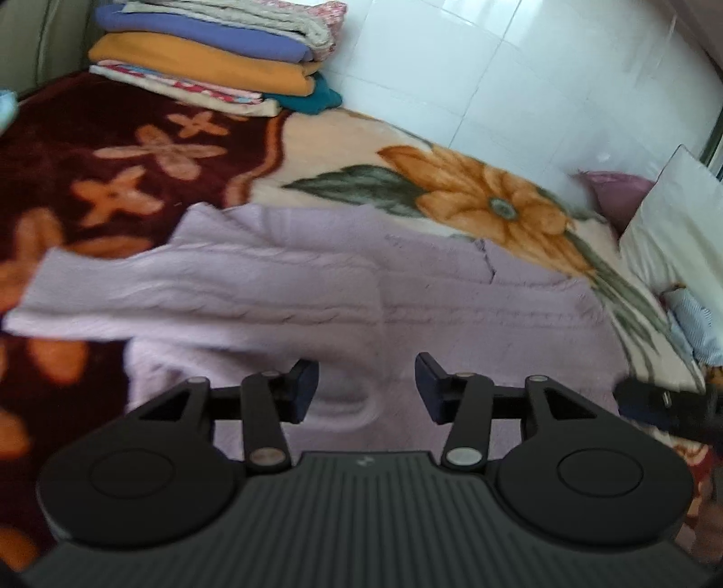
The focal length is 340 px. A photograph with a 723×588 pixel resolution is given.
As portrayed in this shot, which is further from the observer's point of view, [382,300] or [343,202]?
[343,202]

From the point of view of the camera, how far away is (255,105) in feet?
1.619

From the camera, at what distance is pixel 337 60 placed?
67.6 centimetres

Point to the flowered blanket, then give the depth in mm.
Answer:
[475, 199], 592 mm

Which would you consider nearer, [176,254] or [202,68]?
[176,254]

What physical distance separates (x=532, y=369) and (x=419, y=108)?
72.7 cm

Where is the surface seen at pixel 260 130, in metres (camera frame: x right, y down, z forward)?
(-0.169, -0.236, 0.481)

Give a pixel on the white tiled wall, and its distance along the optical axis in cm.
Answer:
(520, 68), 68.4 cm

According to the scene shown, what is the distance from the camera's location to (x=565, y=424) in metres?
0.064

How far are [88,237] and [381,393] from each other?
252mm

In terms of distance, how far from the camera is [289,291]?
8.52 inches

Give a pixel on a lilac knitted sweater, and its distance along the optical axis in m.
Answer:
(316, 290), 0.227 m

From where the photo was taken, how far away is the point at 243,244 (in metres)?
0.256

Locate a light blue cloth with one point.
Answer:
(696, 326)

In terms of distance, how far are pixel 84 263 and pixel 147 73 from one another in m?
0.462

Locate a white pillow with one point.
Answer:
(678, 226)

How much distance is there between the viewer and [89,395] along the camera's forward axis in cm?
12.3

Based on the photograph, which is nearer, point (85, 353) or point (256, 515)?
point (256, 515)

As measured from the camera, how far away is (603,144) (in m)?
0.817

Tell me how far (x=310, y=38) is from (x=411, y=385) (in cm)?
54.5

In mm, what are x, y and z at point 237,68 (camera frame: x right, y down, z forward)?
(-213, -347, 447)

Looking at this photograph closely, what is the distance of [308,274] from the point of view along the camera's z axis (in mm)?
233
